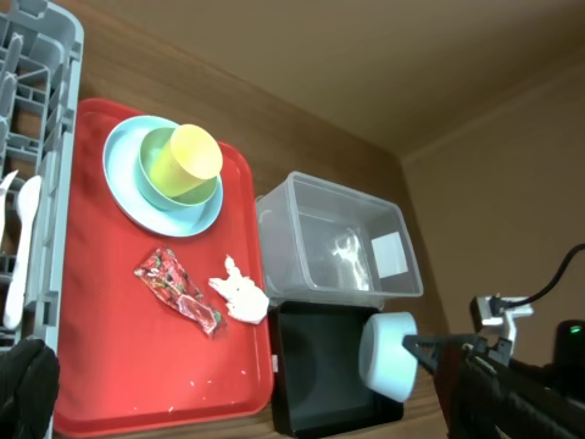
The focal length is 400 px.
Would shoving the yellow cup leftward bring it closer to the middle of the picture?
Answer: No.
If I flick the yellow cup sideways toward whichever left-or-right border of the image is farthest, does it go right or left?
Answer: Right.
